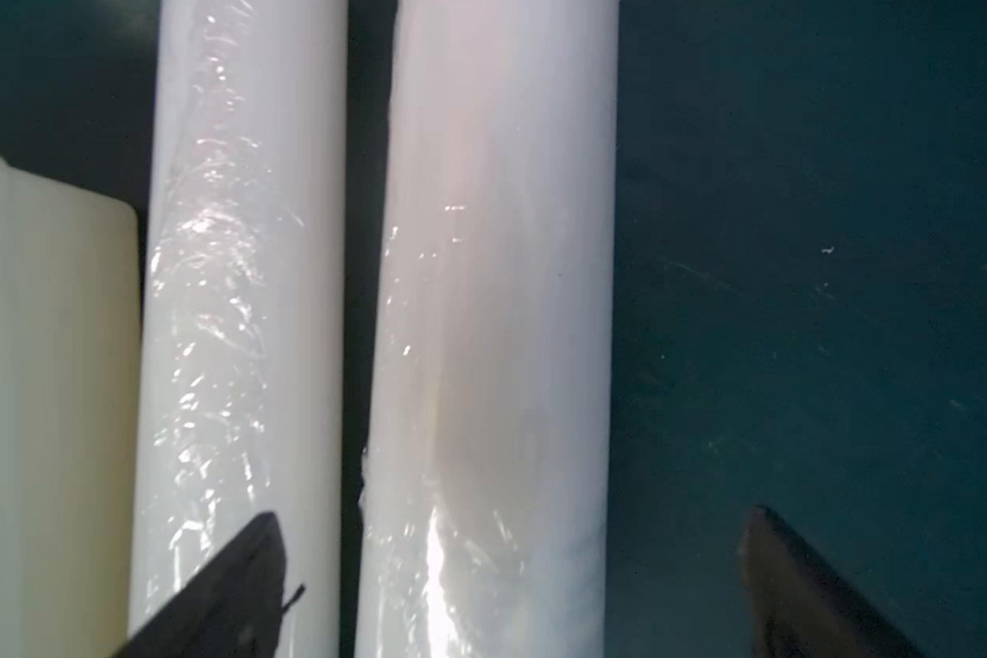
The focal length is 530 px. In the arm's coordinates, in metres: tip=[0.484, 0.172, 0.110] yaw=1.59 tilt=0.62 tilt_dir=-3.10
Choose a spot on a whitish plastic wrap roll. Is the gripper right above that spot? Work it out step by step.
Whitish plastic wrap roll: pixel (480, 593)
Spot straight below the gripper: (504, 502)
Offset right in the image: about -0.005 m
Offset up in the image: about -0.020 m
Image right, in the arm's axes = (cos(yaw), sin(yaw)) = (cos(1.59), sin(1.59)) = (-0.019, 1.000)
Image up, in the arm's axes = (-sin(yaw), cos(yaw)) = (-1.000, -0.019)
Move = offset right * image right + offset up * image up = -0.005 * (-0.019, 1.000) + (-0.020) * (-1.000, -0.019) = (0.020, -0.005) m
Target = tip + move = (0.484, 0.172) + (0.020, -0.005) = (0.504, 0.167) m
Distance to move = sqrt(0.020^2 + (-0.005)^2) = 0.021 m
Lined up (within 0.02 m)? 0.021 >= 0.02, so no
